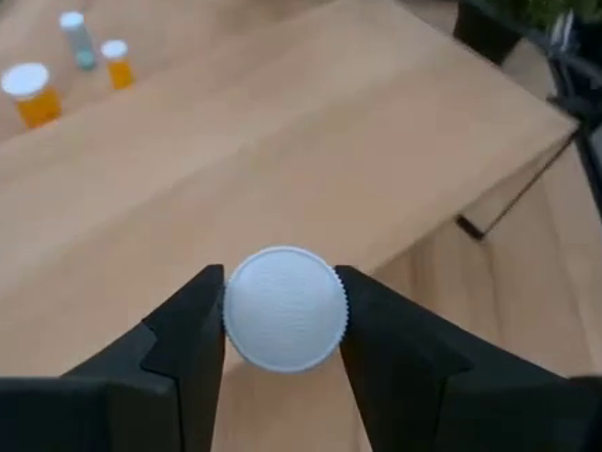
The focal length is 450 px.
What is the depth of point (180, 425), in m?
0.062
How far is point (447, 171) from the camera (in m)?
0.264
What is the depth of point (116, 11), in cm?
59.3
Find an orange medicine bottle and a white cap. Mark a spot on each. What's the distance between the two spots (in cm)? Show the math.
Orange medicine bottle: at (25, 85), depth ~ 42.0 cm
White cap: at (285, 302), depth ~ 8.8 cm
Offset across the image ~ 25.3 cm
Depth offset = 42.0 - 8.8 = 33.2 cm
Straight-line distance = sqrt(offset across the image**2 + depth offset**2) = sqrt(25.3**2 + 33.2**2) = 41.7 cm
